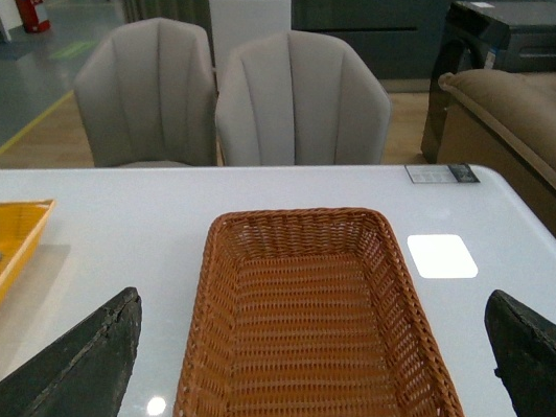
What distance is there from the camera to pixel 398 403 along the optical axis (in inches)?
16.47

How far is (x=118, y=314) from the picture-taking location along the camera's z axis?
0.283 ft

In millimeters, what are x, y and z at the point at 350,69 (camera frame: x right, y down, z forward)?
(187, -357, 1065)

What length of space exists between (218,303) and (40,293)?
0.883ft

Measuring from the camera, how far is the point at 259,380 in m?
0.443

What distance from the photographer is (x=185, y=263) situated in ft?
2.014

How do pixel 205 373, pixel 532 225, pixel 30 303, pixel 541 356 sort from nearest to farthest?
pixel 541 356, pixel 205 373, pixel 30 303, pixel 532 225

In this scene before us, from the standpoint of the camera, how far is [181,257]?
0.626m

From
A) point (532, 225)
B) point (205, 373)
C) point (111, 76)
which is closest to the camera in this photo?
point (205, 373)

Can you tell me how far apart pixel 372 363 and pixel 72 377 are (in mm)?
437

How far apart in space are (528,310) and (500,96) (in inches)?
55.80

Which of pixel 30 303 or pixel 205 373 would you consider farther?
pixel 30 303

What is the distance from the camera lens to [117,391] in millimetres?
88

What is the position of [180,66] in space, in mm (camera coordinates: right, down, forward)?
(-304, -442, 1289)

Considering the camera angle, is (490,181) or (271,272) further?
(490,181)

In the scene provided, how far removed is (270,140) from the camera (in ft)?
3.817

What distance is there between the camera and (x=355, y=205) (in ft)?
2.438

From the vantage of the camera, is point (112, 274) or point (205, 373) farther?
point (112, 274)

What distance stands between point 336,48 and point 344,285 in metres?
0.730

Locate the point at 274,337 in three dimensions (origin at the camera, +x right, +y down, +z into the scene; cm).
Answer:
(-0.4, 15.1, 48.9)

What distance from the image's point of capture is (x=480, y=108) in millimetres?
1352

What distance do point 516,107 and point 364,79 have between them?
1.708 feet

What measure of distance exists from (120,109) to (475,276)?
1239mm
